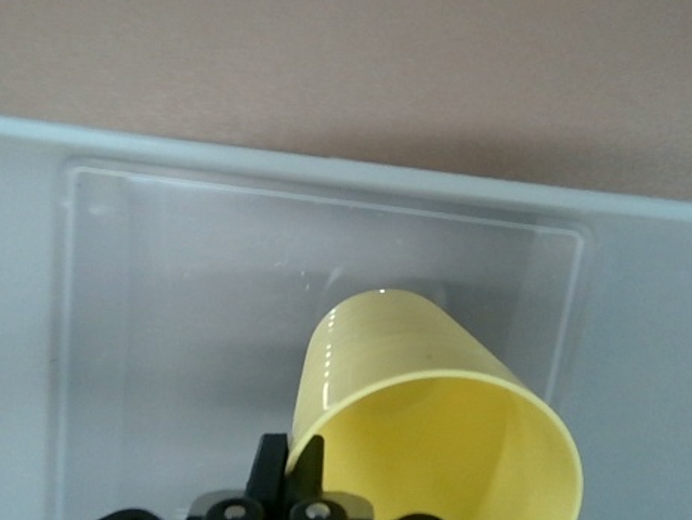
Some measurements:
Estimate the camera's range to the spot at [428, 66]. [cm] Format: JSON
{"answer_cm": 22.6}

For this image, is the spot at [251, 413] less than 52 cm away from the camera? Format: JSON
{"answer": true}

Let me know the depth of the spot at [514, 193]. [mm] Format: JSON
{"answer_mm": 233}

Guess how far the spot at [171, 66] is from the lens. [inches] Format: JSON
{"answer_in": 8.9}

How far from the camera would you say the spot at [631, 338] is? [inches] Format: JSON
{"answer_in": 9.5}

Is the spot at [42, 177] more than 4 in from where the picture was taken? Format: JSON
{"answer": true}

